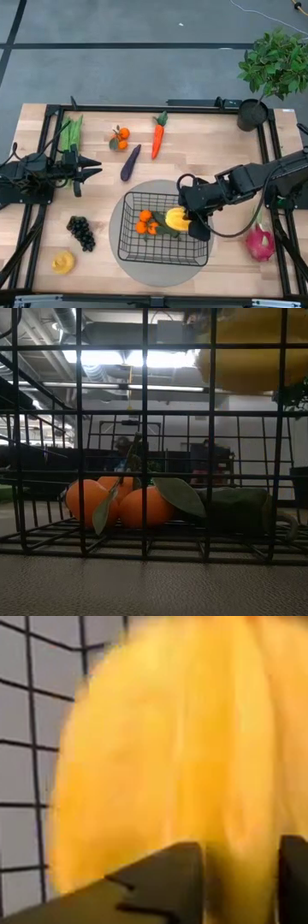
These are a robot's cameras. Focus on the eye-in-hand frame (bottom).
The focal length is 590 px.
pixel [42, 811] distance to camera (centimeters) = 32.0
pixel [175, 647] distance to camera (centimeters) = 11.9
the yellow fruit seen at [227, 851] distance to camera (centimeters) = 9.9
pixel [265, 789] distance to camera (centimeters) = 10.0
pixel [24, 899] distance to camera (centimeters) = 31.7
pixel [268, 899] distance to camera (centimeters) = 9.8
